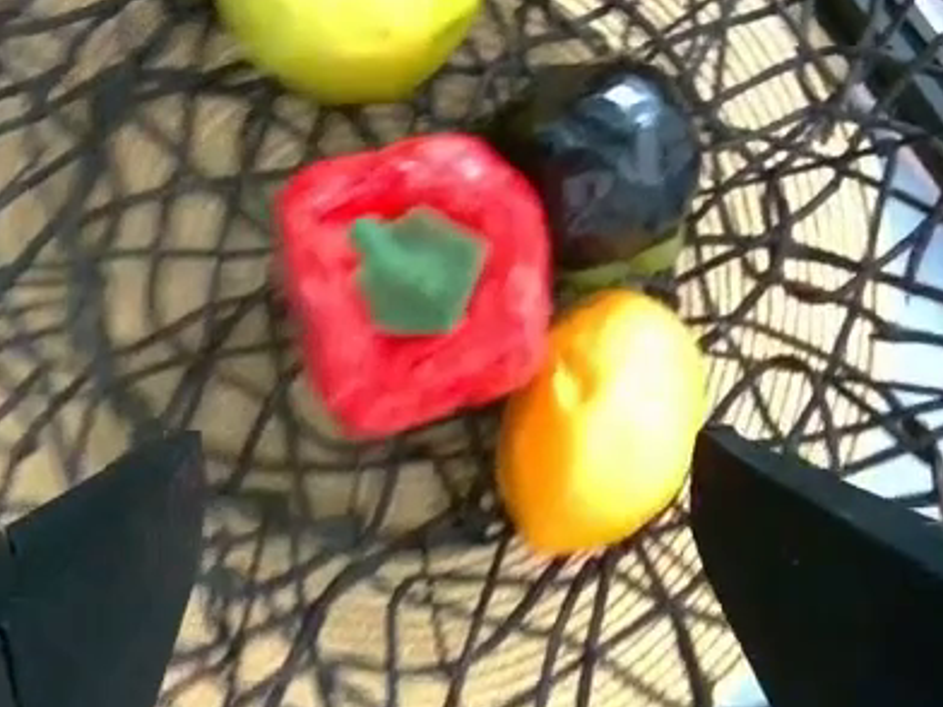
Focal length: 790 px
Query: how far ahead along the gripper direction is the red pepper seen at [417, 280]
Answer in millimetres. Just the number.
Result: 63
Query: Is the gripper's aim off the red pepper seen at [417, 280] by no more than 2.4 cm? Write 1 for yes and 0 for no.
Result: 1
